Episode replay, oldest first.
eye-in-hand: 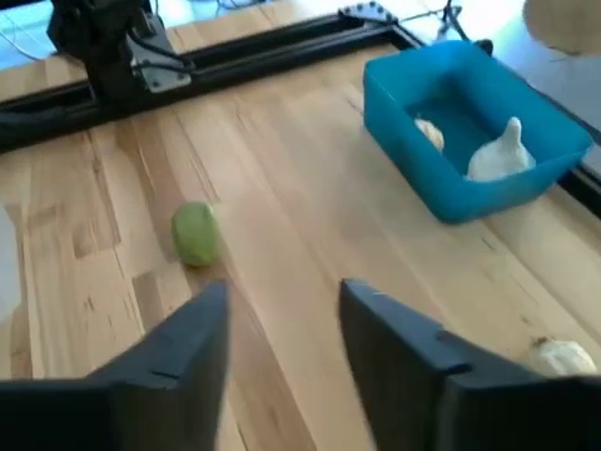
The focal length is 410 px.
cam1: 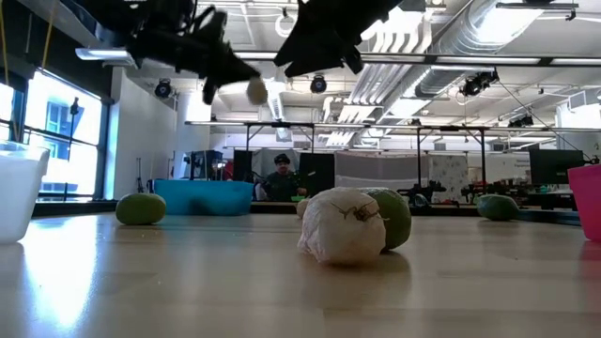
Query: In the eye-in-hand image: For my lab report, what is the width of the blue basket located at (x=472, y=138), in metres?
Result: Around 0.141 meters, I'd say.
